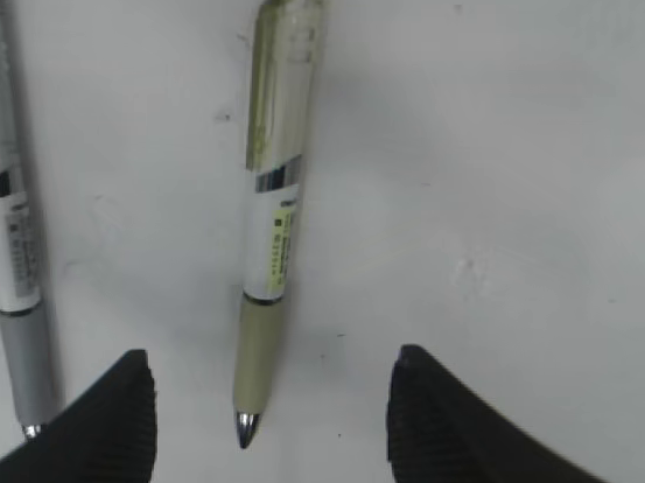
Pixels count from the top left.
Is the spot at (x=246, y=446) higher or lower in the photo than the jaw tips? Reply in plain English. In the photo, the spot at (x=246, y=446) appears lower than the jaw tips.
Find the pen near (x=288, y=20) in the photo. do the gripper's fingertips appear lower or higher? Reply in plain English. In the photo, the gripper's fingertips appear lower than the pen near (x=288, y=20).
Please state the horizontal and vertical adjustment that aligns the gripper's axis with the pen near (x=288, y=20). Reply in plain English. To center the pen near (x=288, y=20) on the tool axis, the gripper moves 6 mm to the right and 65 mm up.
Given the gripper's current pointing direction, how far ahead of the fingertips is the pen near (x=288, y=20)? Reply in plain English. The forward distance from the fingertips along the gripper's axis to the pen near (x=288, y=20) is 45 mm.
